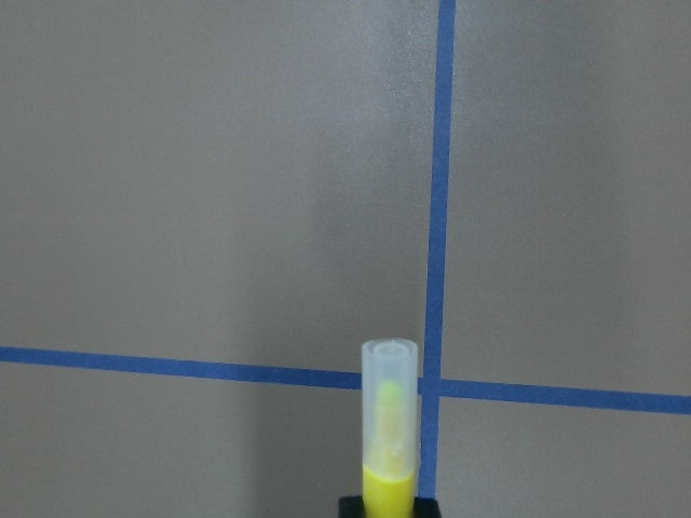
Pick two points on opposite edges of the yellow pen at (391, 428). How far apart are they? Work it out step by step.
True size ~ 1.6 cm
Endpoints: (363, 428), (416, 428)
Apparent size = 416 - 363 = 53 px
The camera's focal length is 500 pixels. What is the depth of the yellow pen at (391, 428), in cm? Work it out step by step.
Distance = focal length * true size / apparent size = 500 * 1.6 / 53 = 15.1 cm
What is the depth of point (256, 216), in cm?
31.4
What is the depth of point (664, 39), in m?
0.284
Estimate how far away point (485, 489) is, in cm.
28.4
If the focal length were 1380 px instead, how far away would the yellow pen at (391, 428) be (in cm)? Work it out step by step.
Distance = focal length * true size / apparent size = 1380 * 1.6 / 53 = 41.7 cm
